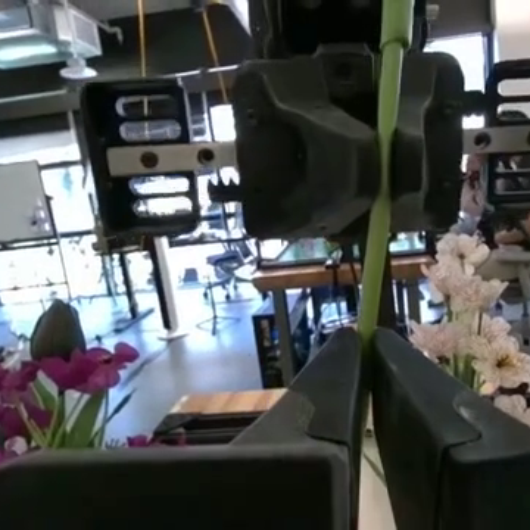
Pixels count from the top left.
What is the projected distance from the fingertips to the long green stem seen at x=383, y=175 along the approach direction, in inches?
0.8
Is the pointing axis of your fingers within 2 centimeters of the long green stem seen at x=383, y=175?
No.
